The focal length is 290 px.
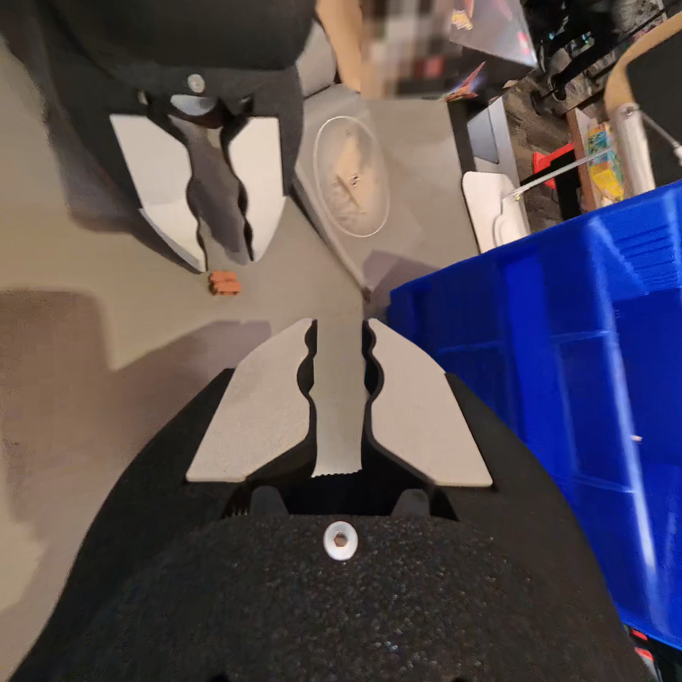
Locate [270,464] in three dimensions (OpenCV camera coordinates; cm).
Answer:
(-1.6, 2.8, 6.6)

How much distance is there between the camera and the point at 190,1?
50 mm

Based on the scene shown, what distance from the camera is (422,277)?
0.810 feet

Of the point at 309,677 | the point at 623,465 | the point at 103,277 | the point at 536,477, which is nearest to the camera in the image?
the point at 309,677

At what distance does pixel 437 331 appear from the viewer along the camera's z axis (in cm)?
22.9

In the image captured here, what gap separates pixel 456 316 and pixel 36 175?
0.28 metres

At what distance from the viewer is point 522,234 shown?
499mm

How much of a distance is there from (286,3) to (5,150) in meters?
0.21

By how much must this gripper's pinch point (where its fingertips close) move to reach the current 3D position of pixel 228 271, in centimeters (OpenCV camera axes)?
(-8.6, -4.5, 7.6)

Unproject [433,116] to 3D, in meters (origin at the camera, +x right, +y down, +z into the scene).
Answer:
(0.129, -0.314, 0.400)

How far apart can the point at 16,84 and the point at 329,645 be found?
11.66 inches

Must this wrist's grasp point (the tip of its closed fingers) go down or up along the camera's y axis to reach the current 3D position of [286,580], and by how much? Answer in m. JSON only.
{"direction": "down", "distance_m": 0.046}

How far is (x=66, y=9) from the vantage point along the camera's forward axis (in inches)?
3.61

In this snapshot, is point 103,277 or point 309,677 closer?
point 309,677

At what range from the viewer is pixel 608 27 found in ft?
8.19

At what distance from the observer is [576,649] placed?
3.9 centimetres

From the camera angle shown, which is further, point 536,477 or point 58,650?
point 536,477

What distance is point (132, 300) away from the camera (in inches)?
7.28

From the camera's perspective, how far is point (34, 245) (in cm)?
16.3

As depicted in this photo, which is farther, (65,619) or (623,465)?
(623,465)

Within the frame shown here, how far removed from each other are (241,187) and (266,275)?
80mm

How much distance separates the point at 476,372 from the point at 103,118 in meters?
0.24

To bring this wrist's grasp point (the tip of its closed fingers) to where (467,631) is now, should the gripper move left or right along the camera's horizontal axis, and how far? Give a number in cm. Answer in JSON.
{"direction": "right", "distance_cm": 1.9}

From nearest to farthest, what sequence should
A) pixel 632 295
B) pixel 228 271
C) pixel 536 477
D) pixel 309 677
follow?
pixel 309 677 → pixel 536 477 → pixel 228 271 → pixel 632 295

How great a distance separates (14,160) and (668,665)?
297.9 cm

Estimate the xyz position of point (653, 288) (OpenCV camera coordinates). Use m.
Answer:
(0.334, -0.056, 0.306)

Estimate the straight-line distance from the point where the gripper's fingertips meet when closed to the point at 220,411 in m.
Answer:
0.08
